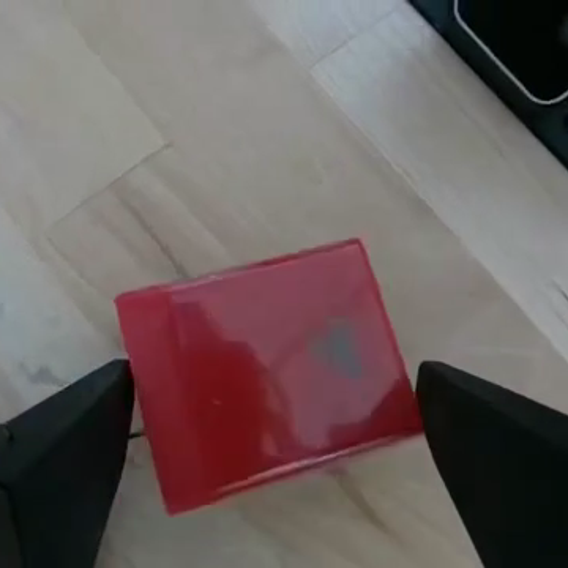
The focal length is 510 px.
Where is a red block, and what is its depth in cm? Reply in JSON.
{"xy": [261, 371], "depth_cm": 10.7}
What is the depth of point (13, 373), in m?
0.127
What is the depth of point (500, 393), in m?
0.088
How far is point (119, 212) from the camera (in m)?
0.139
